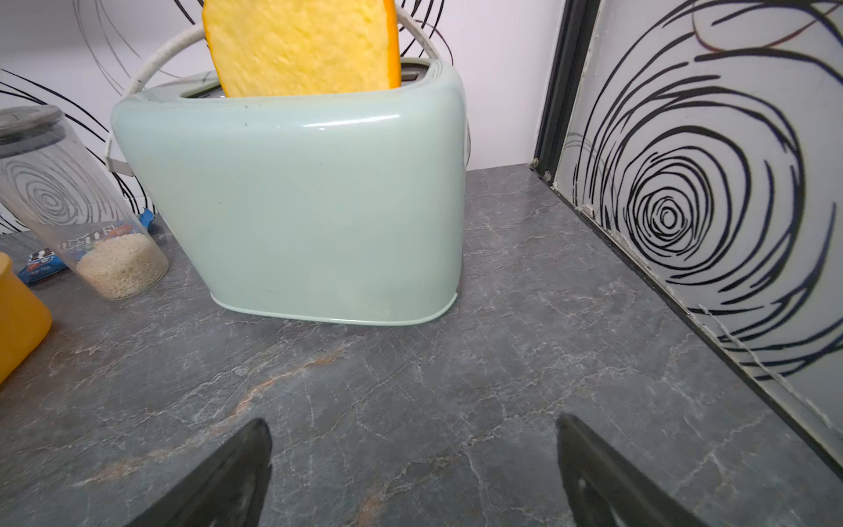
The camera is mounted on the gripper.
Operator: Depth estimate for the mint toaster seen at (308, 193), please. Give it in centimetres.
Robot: 17.0 centimetres.
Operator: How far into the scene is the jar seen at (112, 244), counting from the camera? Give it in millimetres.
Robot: 273 millimetres.
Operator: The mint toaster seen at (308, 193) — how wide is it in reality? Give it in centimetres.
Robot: 20.4 centimetres.
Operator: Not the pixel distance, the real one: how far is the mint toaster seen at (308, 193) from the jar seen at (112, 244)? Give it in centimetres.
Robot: 24.3 centimetres.
